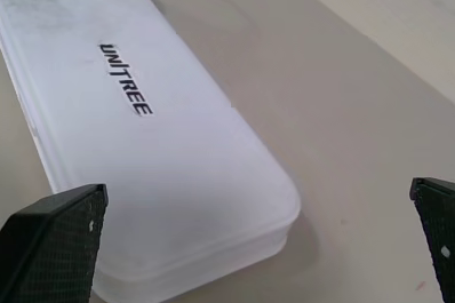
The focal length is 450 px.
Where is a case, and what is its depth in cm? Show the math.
Location: (146, 133)
Edge pixels: (41, 162), (219, 88)
Apparent span = √((219 − 41)² + (162 − 88)²) = 193 px
Real span ≈ 8.5 cm
Depth = focal length × real span / apparent span = 450 × 8.5 / 193 = 19.8 cm
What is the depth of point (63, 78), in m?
0.200
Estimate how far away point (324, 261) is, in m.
0.177
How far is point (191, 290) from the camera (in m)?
0.162
